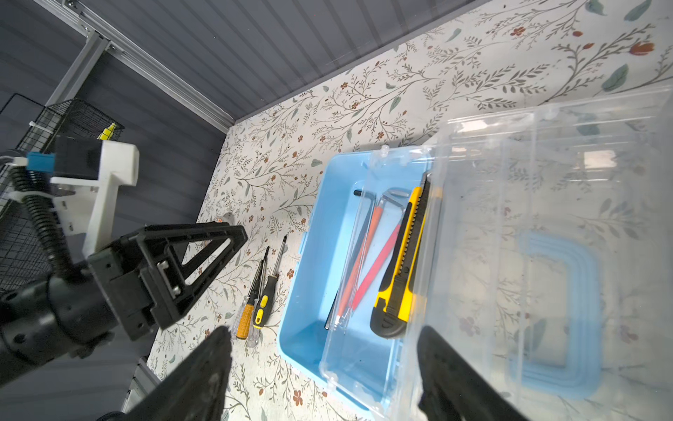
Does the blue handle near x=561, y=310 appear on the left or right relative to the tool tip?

right

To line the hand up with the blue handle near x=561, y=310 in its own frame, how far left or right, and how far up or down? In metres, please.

0.217 m right, then 0.089 m down

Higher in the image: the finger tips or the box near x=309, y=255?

the box near x=309, y=255

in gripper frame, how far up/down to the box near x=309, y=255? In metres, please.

0.125 m down

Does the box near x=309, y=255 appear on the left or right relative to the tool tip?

left

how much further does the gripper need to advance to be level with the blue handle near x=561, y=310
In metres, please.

0.087 m

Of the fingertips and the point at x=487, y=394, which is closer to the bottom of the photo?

the point at x=487, y=394

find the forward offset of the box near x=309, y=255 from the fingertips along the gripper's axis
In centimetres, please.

21.0 cm

